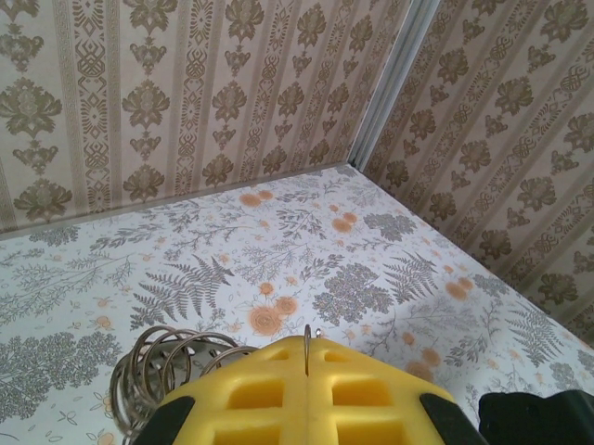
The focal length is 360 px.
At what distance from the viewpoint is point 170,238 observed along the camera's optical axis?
54.9 centimetres

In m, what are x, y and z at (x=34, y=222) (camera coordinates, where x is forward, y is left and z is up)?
(0.515, 0.382, 0.000)

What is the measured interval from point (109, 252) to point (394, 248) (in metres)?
0.489

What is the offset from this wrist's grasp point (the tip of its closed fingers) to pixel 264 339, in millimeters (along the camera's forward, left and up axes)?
(368, 48, -115)

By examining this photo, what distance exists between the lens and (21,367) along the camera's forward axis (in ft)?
1.171

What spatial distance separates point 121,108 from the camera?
0.497 meters

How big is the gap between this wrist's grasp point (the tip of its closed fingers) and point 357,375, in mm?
25

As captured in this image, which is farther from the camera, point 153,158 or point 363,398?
point 153,158

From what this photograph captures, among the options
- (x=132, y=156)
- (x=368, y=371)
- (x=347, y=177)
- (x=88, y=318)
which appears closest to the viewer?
(x=368, y=371)

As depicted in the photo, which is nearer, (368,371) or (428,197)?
(368,371)

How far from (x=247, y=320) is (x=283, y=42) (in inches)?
17.93

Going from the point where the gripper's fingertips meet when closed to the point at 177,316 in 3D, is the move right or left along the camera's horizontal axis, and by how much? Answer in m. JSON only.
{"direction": "left", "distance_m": 0.155}

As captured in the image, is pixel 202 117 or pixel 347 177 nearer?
pixel 202 117

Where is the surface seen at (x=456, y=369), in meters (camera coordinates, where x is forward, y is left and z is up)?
(0.512, -0.222, -0.209)

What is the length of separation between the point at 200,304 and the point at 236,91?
355 mm

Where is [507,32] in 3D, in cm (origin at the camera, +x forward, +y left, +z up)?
(67.5, -39.0, 35.9)

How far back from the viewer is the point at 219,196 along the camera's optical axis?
66.6 centimetres

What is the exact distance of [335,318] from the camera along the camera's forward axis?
1.709 feet

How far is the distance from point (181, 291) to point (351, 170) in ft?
1.826

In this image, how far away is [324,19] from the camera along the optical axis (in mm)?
635

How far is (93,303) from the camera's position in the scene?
0.431 meters

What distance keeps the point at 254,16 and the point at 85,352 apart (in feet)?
1.664

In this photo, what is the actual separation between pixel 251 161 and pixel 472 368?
532 millimetres

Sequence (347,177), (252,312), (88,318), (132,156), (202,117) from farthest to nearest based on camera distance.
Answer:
(347,177)
(202,117)
(132,156)
(252,312)
(88,318)

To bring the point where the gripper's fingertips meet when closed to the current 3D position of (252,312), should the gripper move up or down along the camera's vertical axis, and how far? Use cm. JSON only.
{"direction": "down", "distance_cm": 8.7}

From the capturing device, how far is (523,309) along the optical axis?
0.666 metres

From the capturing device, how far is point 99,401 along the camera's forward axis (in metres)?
0.353
